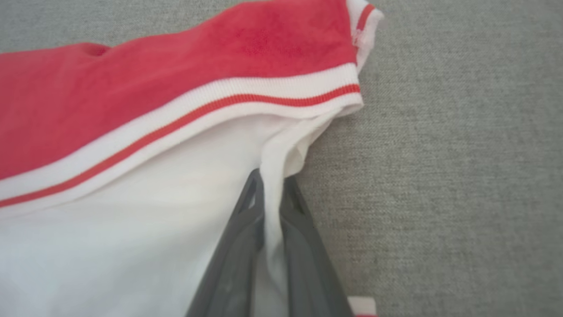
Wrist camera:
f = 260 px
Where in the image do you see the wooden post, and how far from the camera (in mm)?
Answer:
This photo doesn't show any wooden post.
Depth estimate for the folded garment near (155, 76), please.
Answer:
105 millimetres
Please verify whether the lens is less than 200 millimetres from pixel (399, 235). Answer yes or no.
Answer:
yes
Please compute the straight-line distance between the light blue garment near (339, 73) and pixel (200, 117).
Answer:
I can't find the light blue garment in this picture.
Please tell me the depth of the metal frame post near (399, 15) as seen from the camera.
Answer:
I can't spot any metal frame post.
